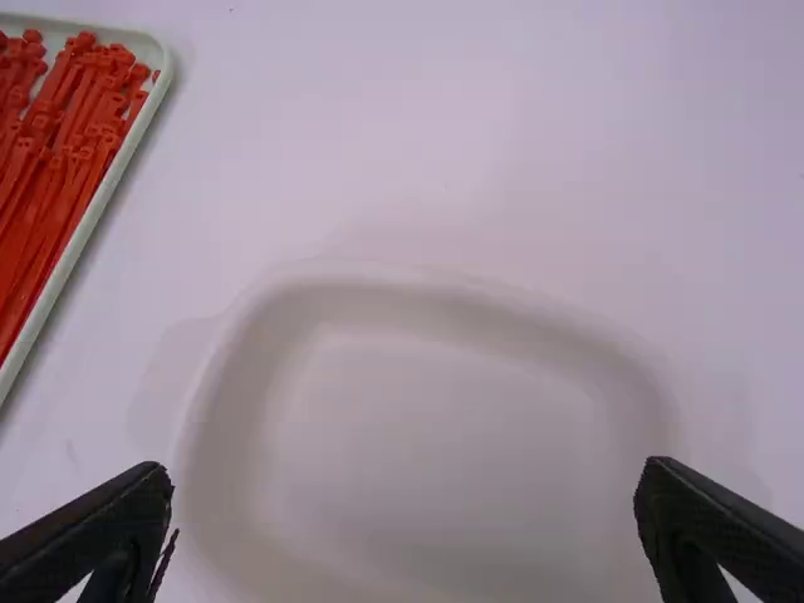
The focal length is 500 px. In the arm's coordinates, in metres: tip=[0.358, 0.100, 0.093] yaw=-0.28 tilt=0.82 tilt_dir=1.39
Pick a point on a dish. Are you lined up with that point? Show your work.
Dish: at (427, 429)
Where the gripper would land if lowered straight down: (439, 491)
Error right in the image ≈ -0.004 m
Error up in the image ≈ 0.027 m
Image right, in the arm's axes = (cos(yaw), sin(yaw)) = (cos(-0.28), sin(-0.28)) = (0.961, -0.276)
Image up, in the arm's axes = (-sin(yaw), cos(yaw)) = (0.276, 0.961)
Move = error right × image right + error up × image up = -0.004 × (0.961, -0.276) + 0.027 × (0.276, 0.961) = (0.004, 0.027) m
Target = tip + move = (0.358, 0.100) + (0.004, 0.027) = (0.362, 0.127) m
Distance to move = √(0.004² + 0.027²) = 0.027 m
Lined up (within 0.02 m)? 0.027 ≥ 0.02, so no
